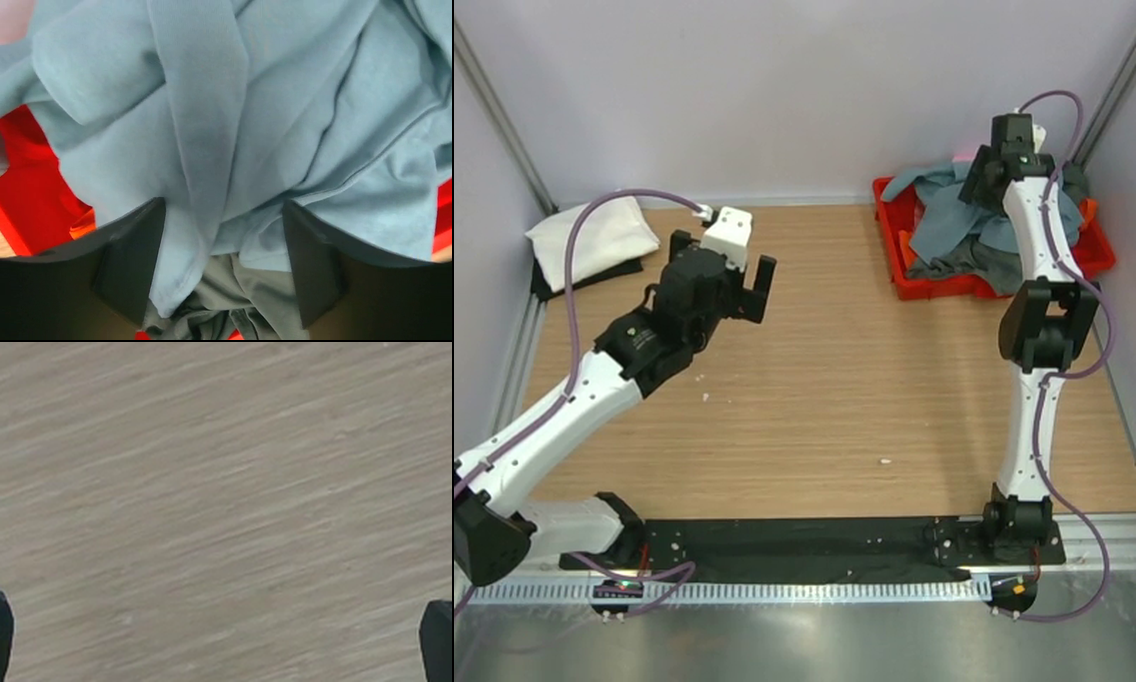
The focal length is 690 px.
The real-world distance between pixel (275, 556) and pixel (342, 541) is approximately 4 centimeters.
The camera sees pixel (372, 395) at a depth of 46 centimeters.
The distance separating pixel (335, 441) and pixel (363, 607) is roughly 11 centimeters.
The vector from pixel (191, 518) to pixel (32, 668) has a length of 14 centimeters.
In camera coordinates, pixel (191, 518) has a depth of 45 centimeters.
